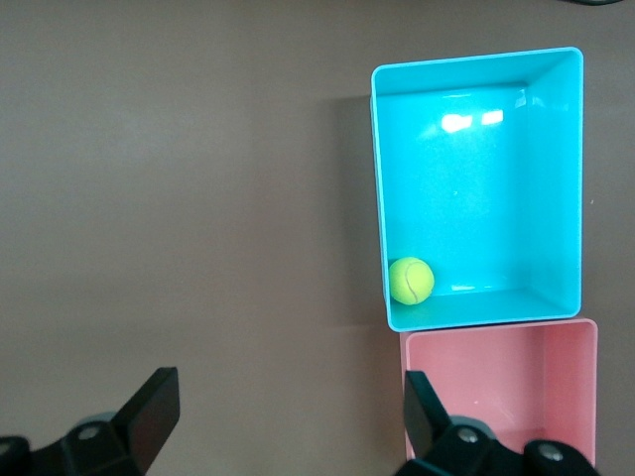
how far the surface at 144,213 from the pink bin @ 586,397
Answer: 670 mm
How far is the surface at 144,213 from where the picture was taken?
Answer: 569 mm
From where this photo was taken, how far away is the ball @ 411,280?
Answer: 514 mm
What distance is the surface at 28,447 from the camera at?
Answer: 110 mm
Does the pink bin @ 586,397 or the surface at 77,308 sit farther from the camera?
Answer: The surface at 77,308
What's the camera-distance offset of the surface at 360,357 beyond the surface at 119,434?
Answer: 484 mm
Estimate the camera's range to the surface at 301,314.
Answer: 587 mm
